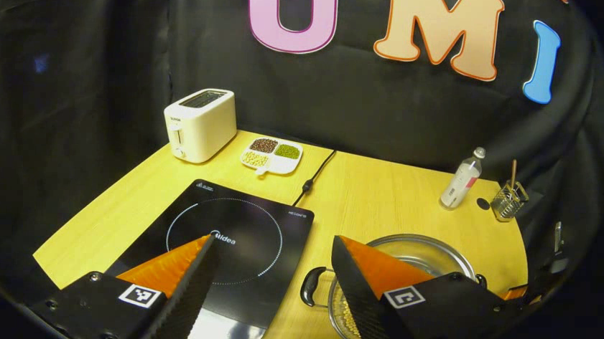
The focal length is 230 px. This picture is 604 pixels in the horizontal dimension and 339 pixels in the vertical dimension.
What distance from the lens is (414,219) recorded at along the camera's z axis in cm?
48.7

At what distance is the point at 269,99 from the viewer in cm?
64.3

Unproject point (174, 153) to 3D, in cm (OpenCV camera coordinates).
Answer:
(-33.9, -4.0, 54.7)

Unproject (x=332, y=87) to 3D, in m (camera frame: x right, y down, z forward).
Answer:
(0.086, -0.241, 0.566)

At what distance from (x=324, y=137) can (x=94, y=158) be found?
72.0cm

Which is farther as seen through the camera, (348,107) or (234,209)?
(348,107)

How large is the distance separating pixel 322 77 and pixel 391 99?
0.635ft

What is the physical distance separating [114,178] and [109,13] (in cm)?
61.0

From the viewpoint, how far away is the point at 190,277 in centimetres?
9.5

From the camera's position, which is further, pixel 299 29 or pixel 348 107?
pixel 348 107

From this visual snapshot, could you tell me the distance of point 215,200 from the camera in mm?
424

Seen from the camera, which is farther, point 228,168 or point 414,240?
point 228,168

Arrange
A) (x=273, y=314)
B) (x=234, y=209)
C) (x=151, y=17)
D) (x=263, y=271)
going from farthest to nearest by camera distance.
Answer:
1. (x=151, y=17)
2. (x=234, y=209)
3. (x=263, y=271)
4. (x=273, y=314)

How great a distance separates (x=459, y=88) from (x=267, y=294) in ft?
2.13

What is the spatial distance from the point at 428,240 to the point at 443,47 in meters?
0.48

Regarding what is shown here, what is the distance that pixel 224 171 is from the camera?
1.872 feet

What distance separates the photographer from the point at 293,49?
526mm

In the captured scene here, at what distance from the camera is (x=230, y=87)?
0.65 meters

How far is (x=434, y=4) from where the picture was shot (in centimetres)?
33.1

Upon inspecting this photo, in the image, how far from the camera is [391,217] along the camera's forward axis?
19.41 inches

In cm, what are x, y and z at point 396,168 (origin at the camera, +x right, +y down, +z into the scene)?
(28.4, 0.2, 65.4)

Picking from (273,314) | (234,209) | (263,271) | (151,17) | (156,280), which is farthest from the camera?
(151,17)

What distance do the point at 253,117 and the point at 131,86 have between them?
0.43 metres
